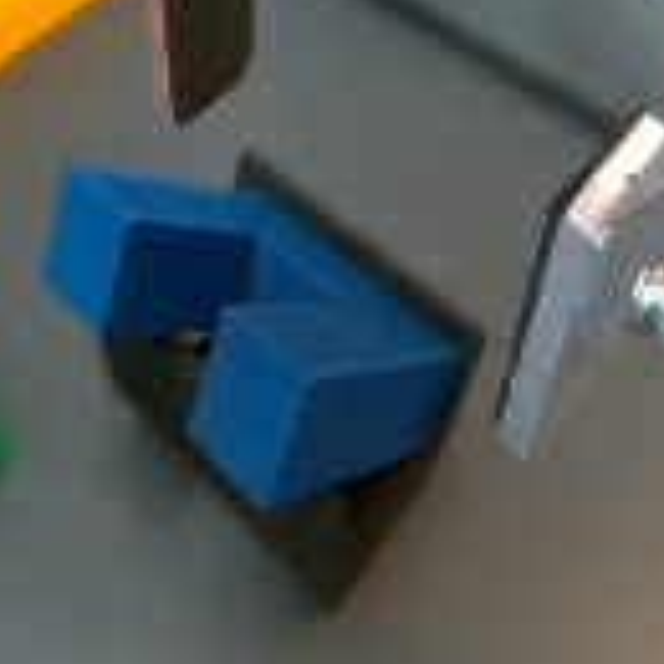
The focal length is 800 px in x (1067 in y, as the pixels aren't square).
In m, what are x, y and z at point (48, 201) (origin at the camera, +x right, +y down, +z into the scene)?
(-0.135, -0.046, 0.377)

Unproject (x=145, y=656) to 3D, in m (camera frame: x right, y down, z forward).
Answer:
(-0.063, 0.082, 0.264)

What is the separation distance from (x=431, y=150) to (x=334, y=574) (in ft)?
0.623

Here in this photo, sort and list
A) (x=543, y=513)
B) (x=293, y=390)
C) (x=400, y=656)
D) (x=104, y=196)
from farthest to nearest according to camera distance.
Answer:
1. (x=543, y=513)
2. (x=400, y=656)
3. (x=104, y=196)
4. (x=293, y=390)

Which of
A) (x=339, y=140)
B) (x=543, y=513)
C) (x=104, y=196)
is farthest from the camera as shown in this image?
(x=339, y=140)

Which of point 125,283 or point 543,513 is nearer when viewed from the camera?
point 125,283

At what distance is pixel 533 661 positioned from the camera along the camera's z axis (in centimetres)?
26.4

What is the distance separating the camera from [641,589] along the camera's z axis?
27.7 centimetres

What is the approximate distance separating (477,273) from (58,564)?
0.638ft

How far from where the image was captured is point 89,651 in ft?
0.870

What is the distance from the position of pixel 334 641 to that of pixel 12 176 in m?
0.240

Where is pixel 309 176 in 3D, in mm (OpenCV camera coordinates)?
(-11, -55, 385)

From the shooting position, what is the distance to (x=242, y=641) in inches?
10.51

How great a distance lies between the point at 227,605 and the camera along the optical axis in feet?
0.897

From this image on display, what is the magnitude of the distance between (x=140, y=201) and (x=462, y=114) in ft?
0.687

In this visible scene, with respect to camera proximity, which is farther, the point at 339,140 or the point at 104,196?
the point at 339,140

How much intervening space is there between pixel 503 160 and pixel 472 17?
0.240ft

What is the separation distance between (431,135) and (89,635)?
0.785 ft

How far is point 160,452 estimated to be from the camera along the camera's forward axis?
12.03 inches

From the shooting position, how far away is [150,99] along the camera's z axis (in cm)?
41.5

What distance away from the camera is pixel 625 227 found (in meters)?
0.103

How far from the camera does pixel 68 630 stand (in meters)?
0.269

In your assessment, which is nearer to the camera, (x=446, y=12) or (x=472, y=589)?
(x=472, y=589)
